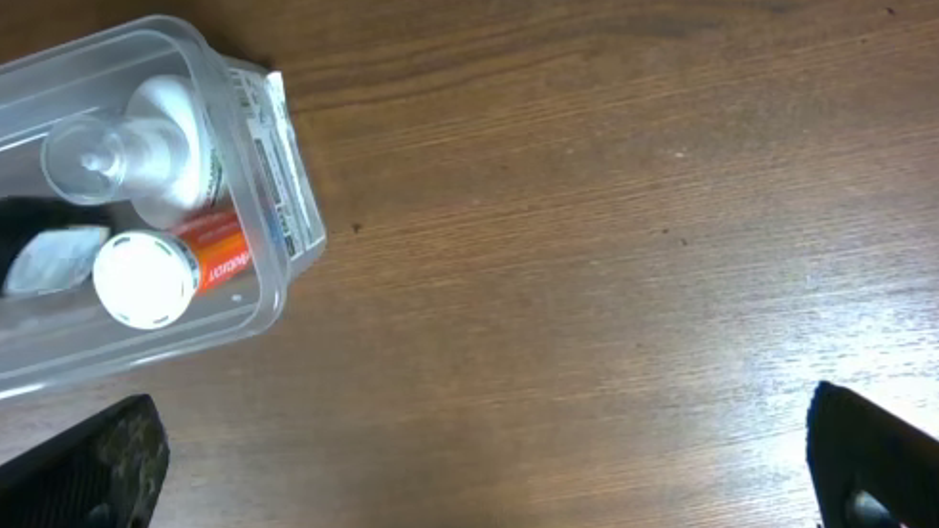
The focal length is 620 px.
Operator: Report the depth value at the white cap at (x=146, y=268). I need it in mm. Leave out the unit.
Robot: 209
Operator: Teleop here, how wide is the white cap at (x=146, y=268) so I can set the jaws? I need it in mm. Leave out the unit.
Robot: 35
